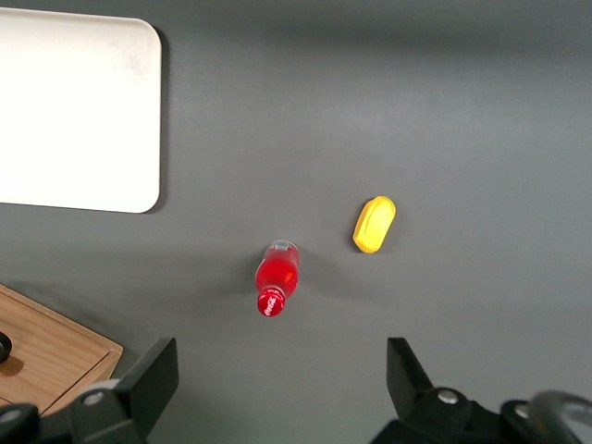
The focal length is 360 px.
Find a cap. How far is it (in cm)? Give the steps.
Pixel: (272, 296)
Opposite edges: (268, 316), (274, 286)
Size in pixels = √((274 - 268)² + (316 - 286)²) = 31 px
Real size ≈ 3.2 cm
Depth = focal length · real size / size in pixels = 360 · 3.2 / 31 = 37.2 cm
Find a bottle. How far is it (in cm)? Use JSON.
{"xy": [276, 277], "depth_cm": 40.0}
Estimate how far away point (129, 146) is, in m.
0.511
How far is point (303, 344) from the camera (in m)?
0.570
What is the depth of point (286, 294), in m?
0.399
